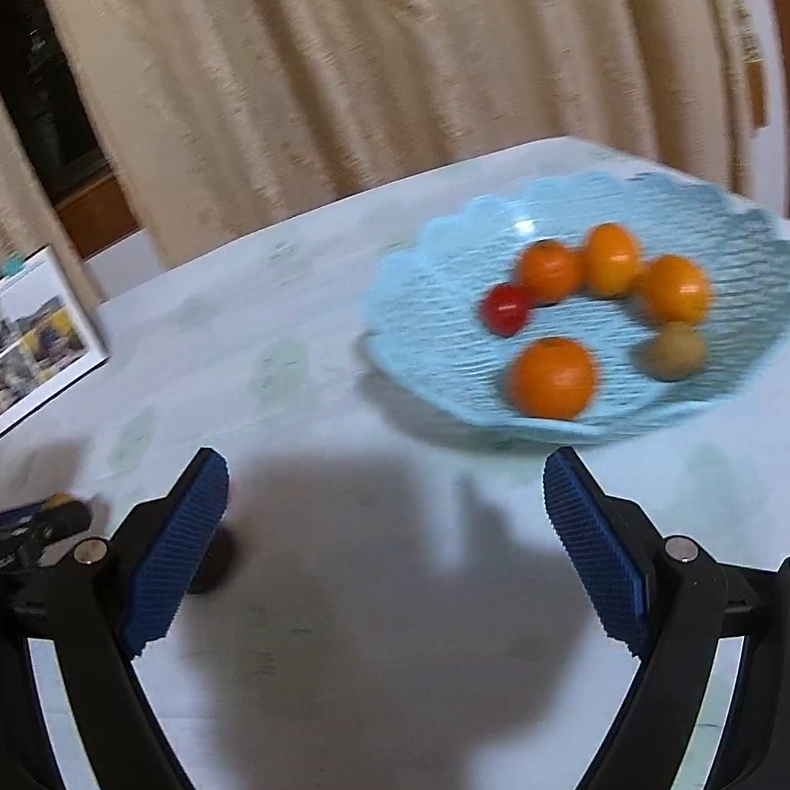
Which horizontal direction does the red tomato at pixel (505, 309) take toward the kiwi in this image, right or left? right
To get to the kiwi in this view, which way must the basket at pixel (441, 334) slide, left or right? right
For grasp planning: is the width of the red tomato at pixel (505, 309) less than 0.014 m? no
